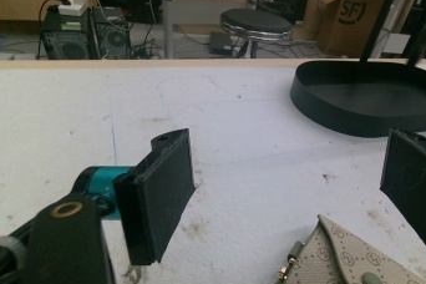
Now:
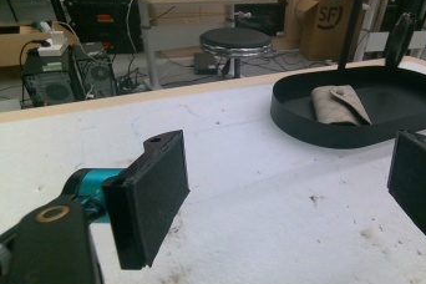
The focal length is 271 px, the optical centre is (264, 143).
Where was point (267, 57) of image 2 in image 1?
[283, 45]
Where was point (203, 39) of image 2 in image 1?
[224, 17]
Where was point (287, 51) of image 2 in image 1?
[304, 42]
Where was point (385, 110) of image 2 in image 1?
[401, 107]
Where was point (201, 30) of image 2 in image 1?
[222, 8]
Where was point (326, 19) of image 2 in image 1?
[348, 14]
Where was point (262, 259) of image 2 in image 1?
[275, 222]
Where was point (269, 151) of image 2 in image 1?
[287, 129]
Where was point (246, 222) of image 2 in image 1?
[261, 188]
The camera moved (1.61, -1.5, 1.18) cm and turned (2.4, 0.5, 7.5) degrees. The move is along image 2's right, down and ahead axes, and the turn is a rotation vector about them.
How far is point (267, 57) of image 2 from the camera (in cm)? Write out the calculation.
Match in image 1: (283, 45)
Lens distortion: small
Without the rotation = (283, 45) rotated by (-2.4, -0.5, -7.5) degrees = (268, 56)
Parallax in x = 268 - 267 = 1 px, too small to triangulate
Depth by eye: about 268.0 cm
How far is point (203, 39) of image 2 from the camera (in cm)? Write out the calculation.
Match in image 1: (224, 17)
Lens distortion: small
Without the rotation = (224, 17) rotated by (-2.4, -0.5, -7.5) degrees = (207, 37)
Parallax in x = 207 - 203 = 4 px, too small to triangulate
Depth by eye: about 114.5 cm
